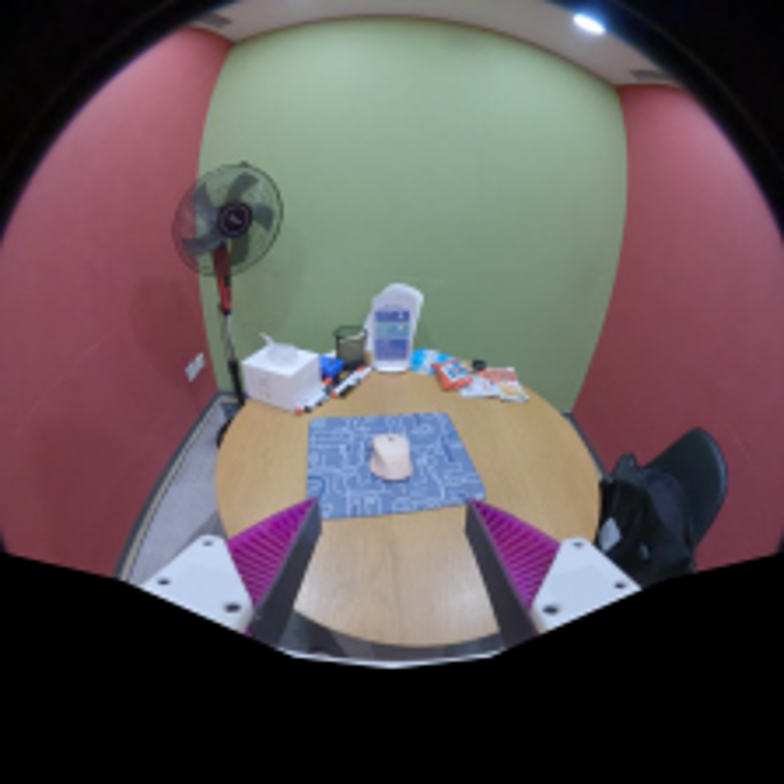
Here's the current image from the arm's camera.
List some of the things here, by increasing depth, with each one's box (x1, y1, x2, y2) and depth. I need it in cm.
blue patterned mouse pad: [308, 413, 486, 518], 49.8 cm
white computer mouse: [371, 434, 413, 480], 50.8 cm
white tissue box: [242, 346, 322, 410], 61.7 cm
black mesh pen holder: [336, 326, 368, 371], 78.1 cm
snack packet: [434, 360, 472, 392], 78.4 cm
snack packet: [462, 368, 528, 402], 81.5 cm
black standing fan: [172, 161, 284, 406], 82.5 cm
snack packet: [410, 350, 455, 374], 88.8 cm

